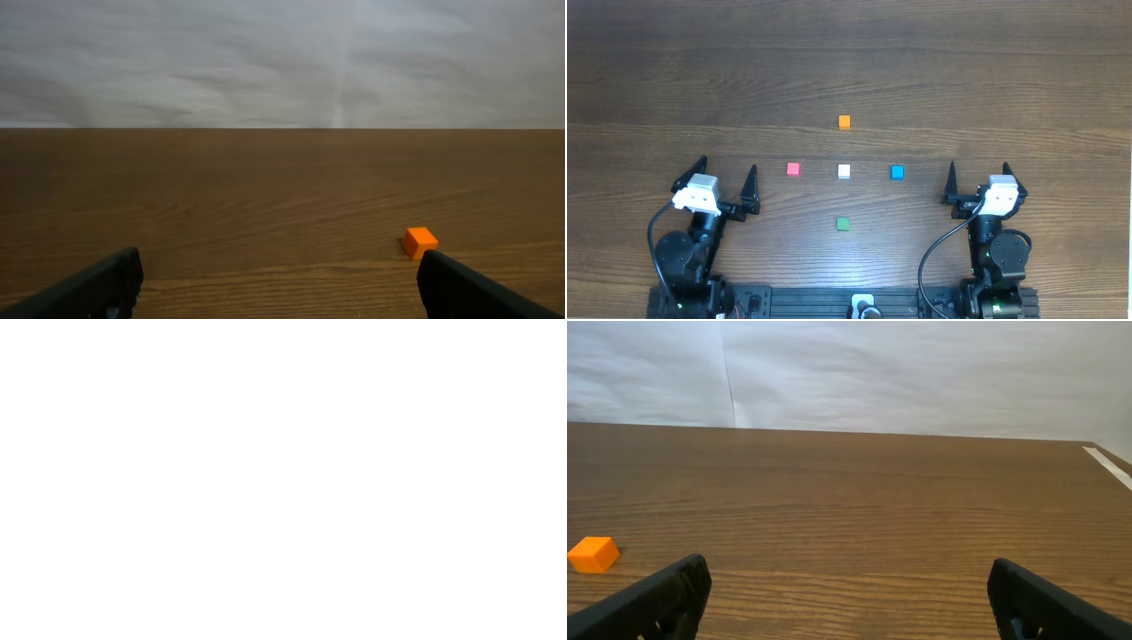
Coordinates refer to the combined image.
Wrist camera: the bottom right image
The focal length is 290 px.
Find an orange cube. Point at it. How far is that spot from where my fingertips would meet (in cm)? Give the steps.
Where the fingertips would meet: pixel (848, 572), depth ≈ 9.9 cm
Orange cube: pixel (592, 555), depth ≈ 28.7 cm
Forward = object depth − fingertip depth = 28.7 − 9.9 = 18.8 cm
Right of the fingertips ≈ -25.5 cm
Down from the fingertips ≈ 4.1 cm
Straight-line distance = √(forward² + right² + down²) = √(18.8² + (-25.5)² + 4.1²) = 31.9 cm
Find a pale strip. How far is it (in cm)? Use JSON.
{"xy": [1107, 465], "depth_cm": 55.9}
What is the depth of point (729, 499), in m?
0.417
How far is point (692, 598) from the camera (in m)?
0.088
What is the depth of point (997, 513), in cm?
41.4
